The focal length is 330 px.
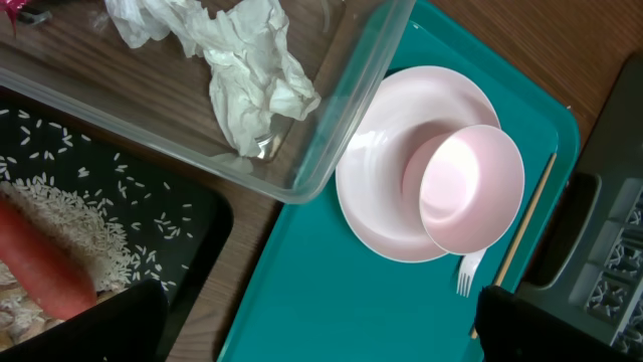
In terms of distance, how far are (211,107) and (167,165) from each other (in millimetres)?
58

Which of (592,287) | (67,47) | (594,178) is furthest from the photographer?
(594,178)

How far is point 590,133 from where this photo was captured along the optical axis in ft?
1.342

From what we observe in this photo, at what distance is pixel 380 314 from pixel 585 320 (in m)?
0.216

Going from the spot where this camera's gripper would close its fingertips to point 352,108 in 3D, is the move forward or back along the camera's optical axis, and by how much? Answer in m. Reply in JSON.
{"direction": "forward", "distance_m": 0.102}

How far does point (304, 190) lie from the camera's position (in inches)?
7.62

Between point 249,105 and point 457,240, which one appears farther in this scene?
point 457,240

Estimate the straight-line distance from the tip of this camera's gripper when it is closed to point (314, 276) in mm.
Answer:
227

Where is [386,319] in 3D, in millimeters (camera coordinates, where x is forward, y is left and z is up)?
(349, -68, -147)

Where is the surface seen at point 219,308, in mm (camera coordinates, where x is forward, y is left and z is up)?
(290, 92, -112)

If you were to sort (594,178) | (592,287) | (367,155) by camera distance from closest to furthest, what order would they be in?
(367,155) < (592,287) < (594,178)

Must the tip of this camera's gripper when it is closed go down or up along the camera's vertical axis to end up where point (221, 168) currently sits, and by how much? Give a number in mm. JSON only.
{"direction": "up", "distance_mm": 41}

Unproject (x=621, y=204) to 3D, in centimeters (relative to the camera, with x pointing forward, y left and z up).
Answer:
(36.0, -33.3, -2.5)

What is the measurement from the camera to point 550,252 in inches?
15.66

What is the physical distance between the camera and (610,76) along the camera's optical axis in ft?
1.322

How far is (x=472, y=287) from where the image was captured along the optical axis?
14.97 inches

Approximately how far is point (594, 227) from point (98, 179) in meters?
0.498

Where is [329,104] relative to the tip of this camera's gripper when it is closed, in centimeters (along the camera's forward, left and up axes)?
(15.7, -0.6, 9.4)

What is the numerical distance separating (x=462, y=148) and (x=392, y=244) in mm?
124

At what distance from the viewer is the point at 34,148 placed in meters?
0.225

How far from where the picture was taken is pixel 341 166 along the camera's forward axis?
0.293 m

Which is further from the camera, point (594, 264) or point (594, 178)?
point (594, 178)

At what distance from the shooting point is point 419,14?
0.975 ft

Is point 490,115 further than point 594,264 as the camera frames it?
No

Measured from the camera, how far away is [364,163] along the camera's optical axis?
0.307m

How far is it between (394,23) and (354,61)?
57 mm

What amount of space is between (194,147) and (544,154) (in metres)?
0.385
